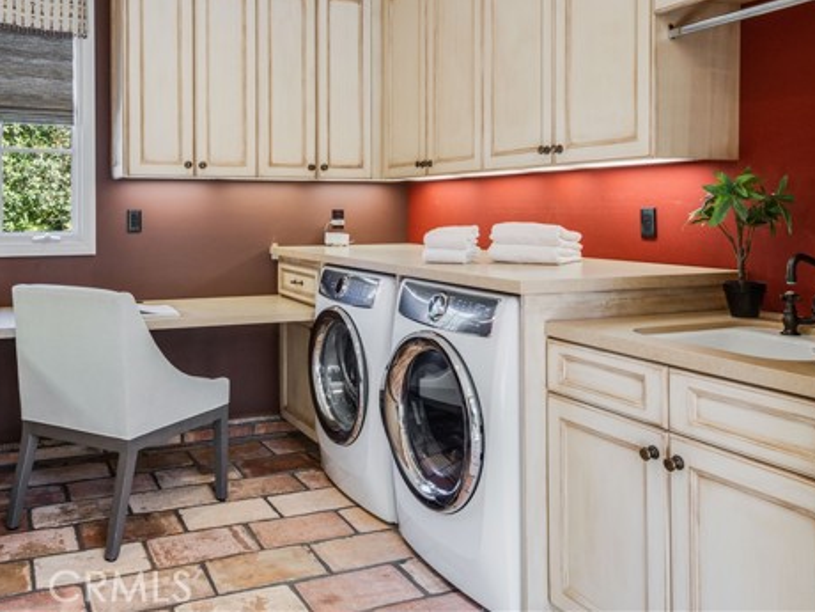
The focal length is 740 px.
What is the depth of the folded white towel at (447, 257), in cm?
270.3
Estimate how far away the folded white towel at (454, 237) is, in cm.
272.0
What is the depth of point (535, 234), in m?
2.602
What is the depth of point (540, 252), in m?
2.592
